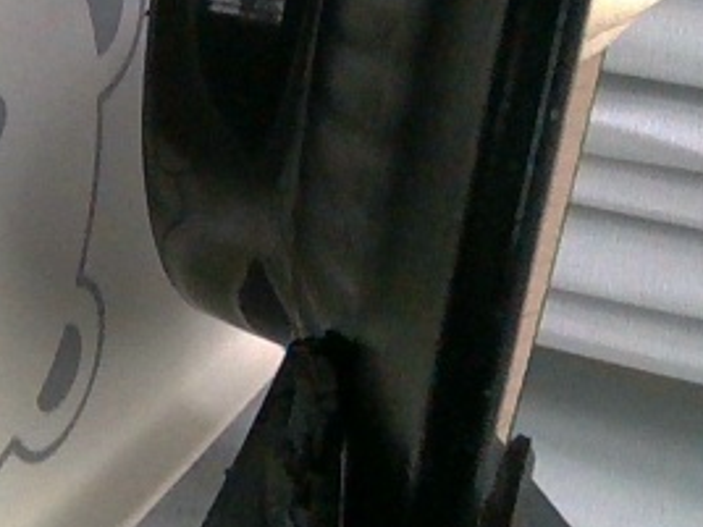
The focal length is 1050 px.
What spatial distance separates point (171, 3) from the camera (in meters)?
0.113

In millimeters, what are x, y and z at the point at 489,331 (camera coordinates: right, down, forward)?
(8, 4, 67)

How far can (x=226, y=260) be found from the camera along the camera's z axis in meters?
0.128

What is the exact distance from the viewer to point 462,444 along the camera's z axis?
70mm

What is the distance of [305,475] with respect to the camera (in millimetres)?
81

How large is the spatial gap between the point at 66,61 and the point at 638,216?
11.66 inches

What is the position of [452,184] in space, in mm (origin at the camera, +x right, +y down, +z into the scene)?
(6, -5, 67)

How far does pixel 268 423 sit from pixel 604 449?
0.390m

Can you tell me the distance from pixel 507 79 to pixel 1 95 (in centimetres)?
10.3

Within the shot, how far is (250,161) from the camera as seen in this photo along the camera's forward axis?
116 millimetres

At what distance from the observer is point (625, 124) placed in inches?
15.73

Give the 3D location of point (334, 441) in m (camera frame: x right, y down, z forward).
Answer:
(-0.002, 0.014, 0.086)

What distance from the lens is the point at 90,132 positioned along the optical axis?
177 millimetres

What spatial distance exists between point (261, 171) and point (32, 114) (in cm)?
5.7

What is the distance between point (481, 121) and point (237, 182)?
58mm

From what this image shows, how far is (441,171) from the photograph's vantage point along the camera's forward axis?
0.227 ft

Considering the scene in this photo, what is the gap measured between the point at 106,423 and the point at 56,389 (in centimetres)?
3.1

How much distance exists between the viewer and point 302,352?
0.316 ft
